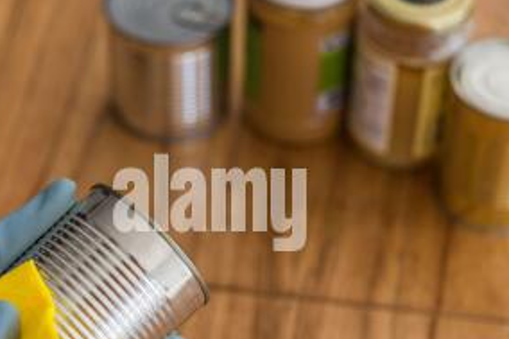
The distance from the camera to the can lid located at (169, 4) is 1.25m.
